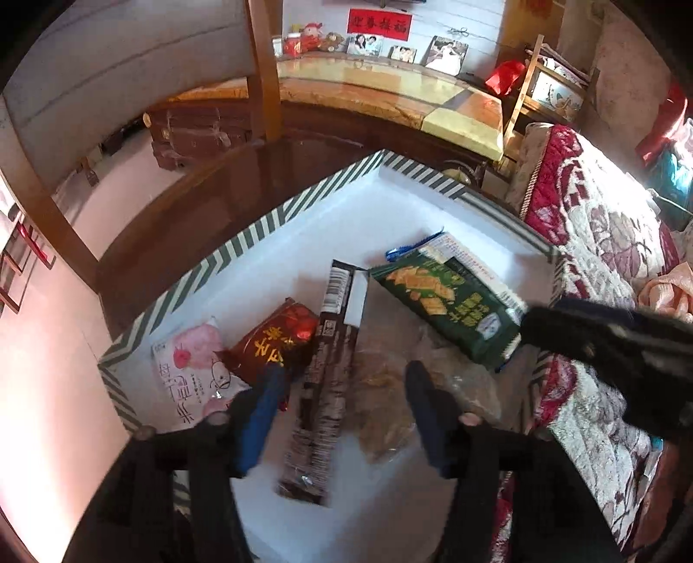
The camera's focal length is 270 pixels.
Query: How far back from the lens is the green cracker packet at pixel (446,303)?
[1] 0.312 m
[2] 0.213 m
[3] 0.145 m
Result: [3] 0.145 m
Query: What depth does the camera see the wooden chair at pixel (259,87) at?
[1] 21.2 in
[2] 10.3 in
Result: [2] 10.3 in
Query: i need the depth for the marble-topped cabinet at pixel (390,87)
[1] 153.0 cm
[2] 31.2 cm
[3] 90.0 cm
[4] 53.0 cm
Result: [4] 53.0 cm
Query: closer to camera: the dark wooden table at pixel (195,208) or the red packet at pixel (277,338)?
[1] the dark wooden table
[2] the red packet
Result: [2] the red packet
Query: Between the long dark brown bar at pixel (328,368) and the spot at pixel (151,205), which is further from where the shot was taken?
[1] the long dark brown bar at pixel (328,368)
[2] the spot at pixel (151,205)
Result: [2] the spot at pixel (151,205)
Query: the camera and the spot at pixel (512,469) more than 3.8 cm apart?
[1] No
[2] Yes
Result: [2] Yes
